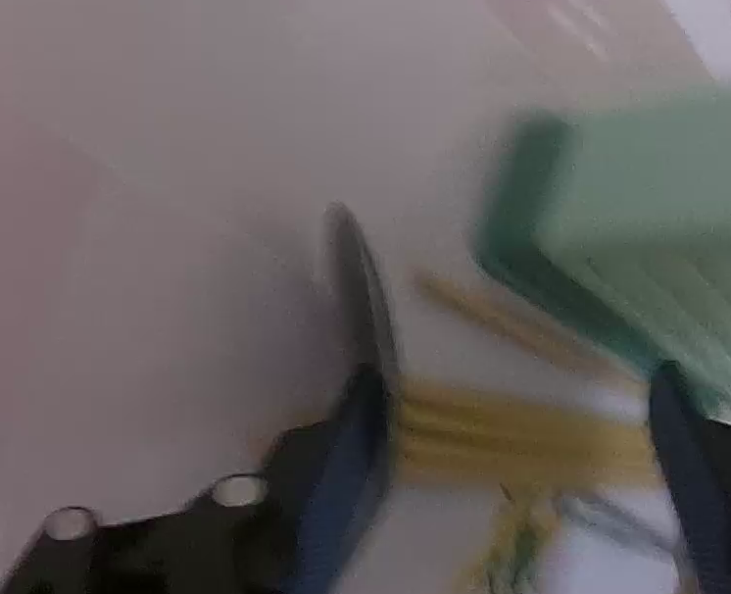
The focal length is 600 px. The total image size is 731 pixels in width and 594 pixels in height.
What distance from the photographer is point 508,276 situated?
0.169 m

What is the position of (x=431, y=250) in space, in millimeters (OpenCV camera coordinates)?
(18, -13, 163)

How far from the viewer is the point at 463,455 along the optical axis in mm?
167

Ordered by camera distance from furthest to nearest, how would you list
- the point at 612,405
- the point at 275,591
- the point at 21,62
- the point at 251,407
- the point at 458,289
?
the point at 612,405 → the point at 458,289 → the point at 251,407 → the point at 21,62 → the point at 275,591

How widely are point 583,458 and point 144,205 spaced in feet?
0.531

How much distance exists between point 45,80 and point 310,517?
0.321 feet

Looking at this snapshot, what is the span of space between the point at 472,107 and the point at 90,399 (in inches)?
5.15

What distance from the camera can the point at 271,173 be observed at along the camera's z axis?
13.7cm

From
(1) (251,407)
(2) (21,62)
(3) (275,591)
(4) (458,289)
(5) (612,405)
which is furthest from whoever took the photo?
(5) (612,405)

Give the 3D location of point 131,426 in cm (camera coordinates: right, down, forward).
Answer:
(-5.1, 2.8, 11.9)

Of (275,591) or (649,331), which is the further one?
(649,331)

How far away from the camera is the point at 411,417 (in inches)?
6.13

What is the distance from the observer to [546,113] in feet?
0.618

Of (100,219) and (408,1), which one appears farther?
(408,1)

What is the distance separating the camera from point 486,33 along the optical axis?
172 millimetres

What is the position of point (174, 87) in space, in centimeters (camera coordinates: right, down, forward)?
(-4.4, -4.4, 12.3)

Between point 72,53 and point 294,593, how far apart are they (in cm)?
10.9

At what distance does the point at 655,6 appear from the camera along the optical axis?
0.229 m

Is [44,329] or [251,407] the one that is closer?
[44,329]

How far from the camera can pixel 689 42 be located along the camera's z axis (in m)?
0.248

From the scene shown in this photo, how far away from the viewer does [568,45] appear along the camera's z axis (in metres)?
0.194

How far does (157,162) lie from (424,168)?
0.074 m

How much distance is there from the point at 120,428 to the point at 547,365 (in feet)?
0.426
